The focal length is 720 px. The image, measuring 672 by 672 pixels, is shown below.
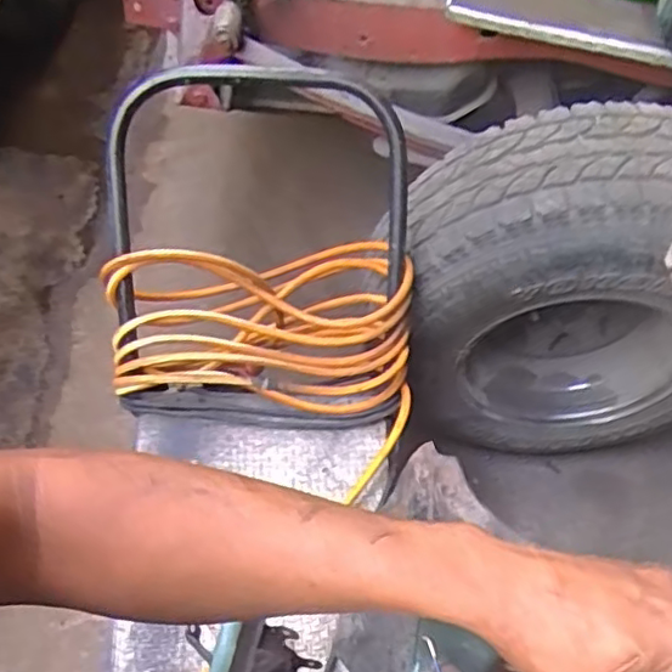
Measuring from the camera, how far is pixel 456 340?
1.21m

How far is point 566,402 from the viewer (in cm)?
140.1

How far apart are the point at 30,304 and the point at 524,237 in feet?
3.76

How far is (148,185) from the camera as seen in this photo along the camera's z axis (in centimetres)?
185.5

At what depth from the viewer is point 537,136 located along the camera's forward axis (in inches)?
43.43

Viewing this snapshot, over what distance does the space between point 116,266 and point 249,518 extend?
78.5 cm

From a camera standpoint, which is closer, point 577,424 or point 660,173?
point 660,173

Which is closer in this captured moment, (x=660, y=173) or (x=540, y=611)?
(x=540, y=611)

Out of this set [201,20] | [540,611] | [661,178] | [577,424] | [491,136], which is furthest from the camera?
[577,424]

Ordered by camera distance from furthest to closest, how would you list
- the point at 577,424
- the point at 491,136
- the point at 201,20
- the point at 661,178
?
the point at 577,424, the point at 201,20, the point at 491,136, the point at 661,178

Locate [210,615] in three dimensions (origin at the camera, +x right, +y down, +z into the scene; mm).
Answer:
(-63, 139, 347)

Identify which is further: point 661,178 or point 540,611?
point 661,178

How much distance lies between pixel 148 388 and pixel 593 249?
0.68 metres

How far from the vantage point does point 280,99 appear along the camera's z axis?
1.47m

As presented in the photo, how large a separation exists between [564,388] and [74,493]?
1.22 metres

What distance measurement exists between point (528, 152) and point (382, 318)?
31.7 cm

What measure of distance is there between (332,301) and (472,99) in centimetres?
62.1

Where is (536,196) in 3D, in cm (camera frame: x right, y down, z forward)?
(27.9, -19.1, 104.3)

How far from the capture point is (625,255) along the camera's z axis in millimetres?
1034

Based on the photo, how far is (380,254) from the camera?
1.17 metres

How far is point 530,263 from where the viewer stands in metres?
1.06

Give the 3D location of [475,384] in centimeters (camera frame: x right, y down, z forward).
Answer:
(26.3, 9.5, 137.2)

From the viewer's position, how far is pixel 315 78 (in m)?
1.01
